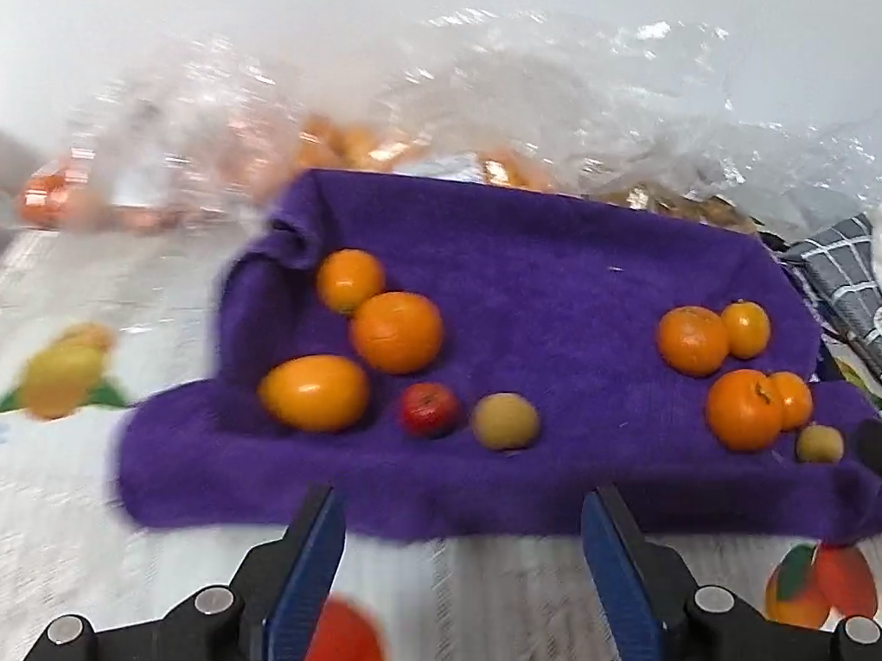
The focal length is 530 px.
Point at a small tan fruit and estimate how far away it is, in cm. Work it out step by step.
Position in the image: (504, 420)
Edge pixels: (470, 422), (540, 422)
Span in the image = 540 - 470 = 70 px
Real span ≈ 2.9 cm
Distance from the camera = focal length · real span / span in the image = 530 · 2.9 / 70 = 22.0 cm
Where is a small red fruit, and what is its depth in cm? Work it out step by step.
Position in the image: (427, 410)
Edge pixels: (398, 410), (462, 410)
Span in the image = 462 - 398 = 64 px
Real span ≈ 2.7 cm
Distance from the camera = focal length · real span / span in the image = 530 · 2.7 / 64 = 22.4 cm
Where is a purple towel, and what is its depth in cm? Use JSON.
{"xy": [559, 272], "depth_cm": 32.7}
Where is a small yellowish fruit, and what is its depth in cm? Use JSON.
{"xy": [818, 443], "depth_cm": 23.2}
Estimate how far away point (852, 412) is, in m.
0.243
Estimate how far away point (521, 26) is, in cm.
33.2
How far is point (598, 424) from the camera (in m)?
0.246
